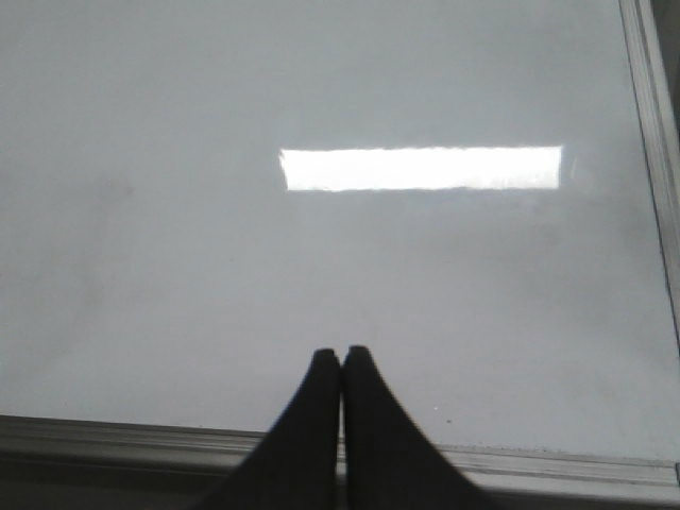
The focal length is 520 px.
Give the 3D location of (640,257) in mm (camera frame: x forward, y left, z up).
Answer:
(280, -158, -7)

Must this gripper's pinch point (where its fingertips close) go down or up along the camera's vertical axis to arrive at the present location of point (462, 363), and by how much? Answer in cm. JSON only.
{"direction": "down", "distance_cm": 3.0}

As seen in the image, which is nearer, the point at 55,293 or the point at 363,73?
the point at 55,293

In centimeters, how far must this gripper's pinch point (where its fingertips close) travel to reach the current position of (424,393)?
16.0

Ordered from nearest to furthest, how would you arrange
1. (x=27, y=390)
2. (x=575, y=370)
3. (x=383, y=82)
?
(x=575, y=370), (x=27, y=390), (x=383, y=82)

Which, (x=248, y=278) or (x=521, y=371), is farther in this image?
(x=248, y=278)

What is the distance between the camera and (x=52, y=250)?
31.1 centimetres

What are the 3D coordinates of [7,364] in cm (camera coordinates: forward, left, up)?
(29.0, 18.6, -6.7)

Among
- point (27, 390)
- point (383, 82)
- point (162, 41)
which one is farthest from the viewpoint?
point (162, 41)

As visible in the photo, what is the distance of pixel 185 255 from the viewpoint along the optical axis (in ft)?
0.991

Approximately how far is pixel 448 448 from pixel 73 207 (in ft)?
0.839

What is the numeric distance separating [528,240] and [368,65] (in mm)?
150

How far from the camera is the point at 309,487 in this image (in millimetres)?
65

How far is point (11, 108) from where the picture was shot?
13.70 inches

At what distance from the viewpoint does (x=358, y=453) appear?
0.073 metres

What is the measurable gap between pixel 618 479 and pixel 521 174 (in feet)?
0.532

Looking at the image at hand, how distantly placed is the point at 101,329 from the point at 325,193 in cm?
14.7

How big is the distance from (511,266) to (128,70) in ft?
0.907

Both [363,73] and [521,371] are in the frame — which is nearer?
[521,371]

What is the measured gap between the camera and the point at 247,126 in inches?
12.92

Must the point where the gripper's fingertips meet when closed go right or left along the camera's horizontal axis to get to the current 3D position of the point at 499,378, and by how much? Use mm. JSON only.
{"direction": "right", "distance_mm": 78}

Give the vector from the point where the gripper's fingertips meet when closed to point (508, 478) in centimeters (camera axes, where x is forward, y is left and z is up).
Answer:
(12.9, -7.6, -7.8)

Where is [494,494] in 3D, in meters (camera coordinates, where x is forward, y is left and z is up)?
(0.246, -0.070, -0.117)

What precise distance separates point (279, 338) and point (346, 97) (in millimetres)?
156

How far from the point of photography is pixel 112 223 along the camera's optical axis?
313 millimetres

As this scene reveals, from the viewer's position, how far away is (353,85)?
1.087ft

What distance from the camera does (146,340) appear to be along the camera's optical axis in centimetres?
28.7
